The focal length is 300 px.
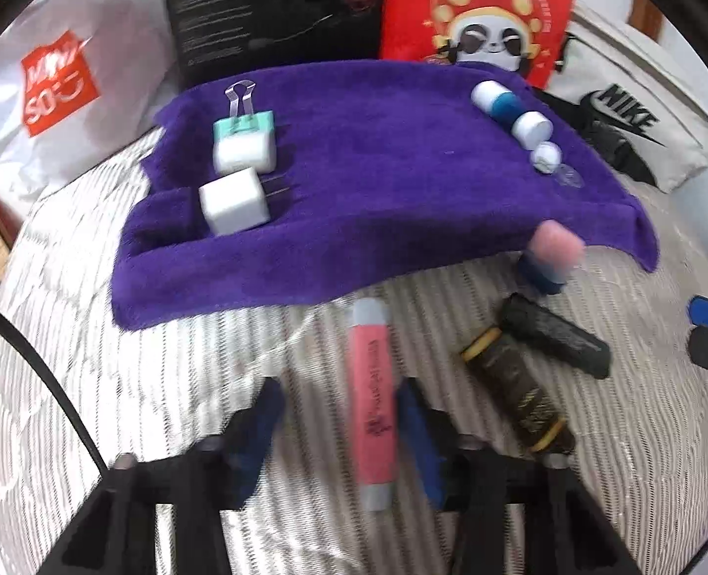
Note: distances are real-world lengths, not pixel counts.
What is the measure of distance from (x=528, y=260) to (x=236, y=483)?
15.8 cm

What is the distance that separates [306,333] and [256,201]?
0.227ft

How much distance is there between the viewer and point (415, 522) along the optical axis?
0.093 m

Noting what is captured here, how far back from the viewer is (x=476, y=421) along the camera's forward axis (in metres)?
0.116

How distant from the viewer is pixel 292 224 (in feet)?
0.384

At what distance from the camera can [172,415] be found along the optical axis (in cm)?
11.1

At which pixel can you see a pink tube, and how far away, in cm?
[373,403], 10.8 cm

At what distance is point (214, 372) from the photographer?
0.123 metres

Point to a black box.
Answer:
[270, 9]

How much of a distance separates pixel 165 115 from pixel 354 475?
0.944 feet

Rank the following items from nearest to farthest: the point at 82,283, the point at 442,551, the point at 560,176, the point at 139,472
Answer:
the point at 139,472, the point at 442,551, the point at 82,283, the point at 560,176

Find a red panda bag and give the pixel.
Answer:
(478,14)

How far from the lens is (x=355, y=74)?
0.228 meters

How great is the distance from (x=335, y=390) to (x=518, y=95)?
32.6 centimetres

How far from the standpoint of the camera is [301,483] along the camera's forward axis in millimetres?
101

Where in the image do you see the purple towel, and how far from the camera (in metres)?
(369, 186), 0.176 metres

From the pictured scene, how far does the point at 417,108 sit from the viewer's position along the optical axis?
23.5cm

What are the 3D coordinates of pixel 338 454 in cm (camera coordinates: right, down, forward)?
(-0.6, 6.7, 10.9)

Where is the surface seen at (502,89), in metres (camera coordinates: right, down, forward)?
(0.141, -0.188, 0.215)

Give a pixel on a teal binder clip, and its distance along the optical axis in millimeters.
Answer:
(242, 122), 186 millimeters

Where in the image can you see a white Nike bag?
(626, 112)

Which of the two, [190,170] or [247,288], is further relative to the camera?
[190,170]
